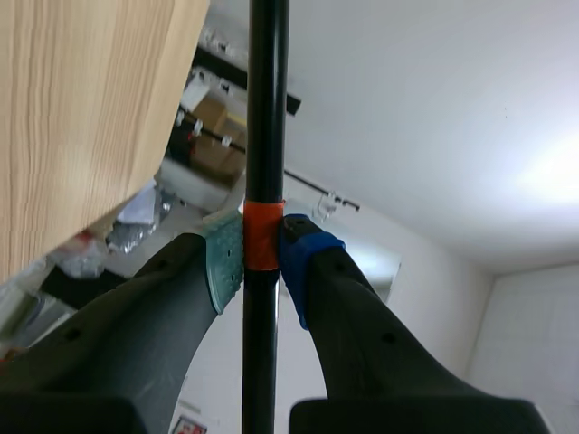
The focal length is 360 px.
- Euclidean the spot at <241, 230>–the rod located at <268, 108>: 0.04 metres
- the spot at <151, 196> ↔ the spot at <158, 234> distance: 0.43 metres
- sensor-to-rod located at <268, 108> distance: 0.11 metres
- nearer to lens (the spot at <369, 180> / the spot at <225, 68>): the spot at <225, 68>
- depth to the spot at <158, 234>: 2.24 metres
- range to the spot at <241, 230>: 0.12 metres
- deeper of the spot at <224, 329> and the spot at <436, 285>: the spot at <436, 285>
